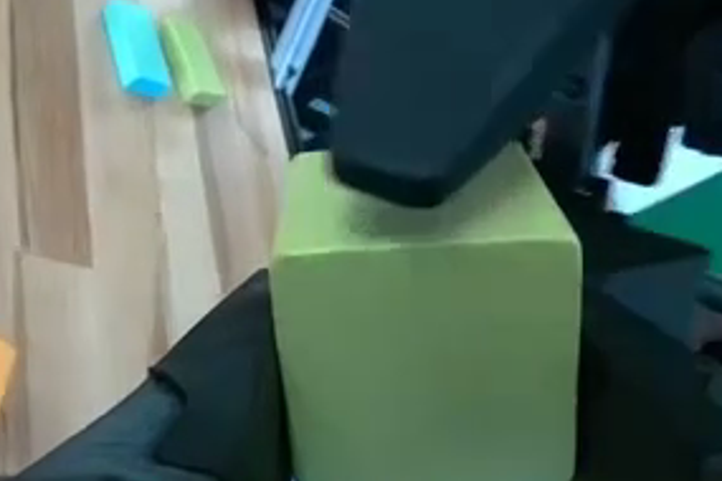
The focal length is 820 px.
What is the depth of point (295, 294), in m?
0.082
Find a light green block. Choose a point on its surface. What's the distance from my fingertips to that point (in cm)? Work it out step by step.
Where the fingertips would meet: pixel (411, 313), depth ≈ 11.0 cm
Light green block: pixel (424, 327), depth ≈ 8.2 cm
Forward = object depth − fingertip depth = 8.2 − 11.0 = -2.8 cm
Right of the fingertips ≈ -0.1 cm
Down from the fingertips ≈ -0.3 cm
Total distance = √(forward² + right² + down²) = √((-2.8)² + (-0.1)² + (-0.3)²) = 2.8 cm
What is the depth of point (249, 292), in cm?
9.7
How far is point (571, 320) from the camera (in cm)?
8.1
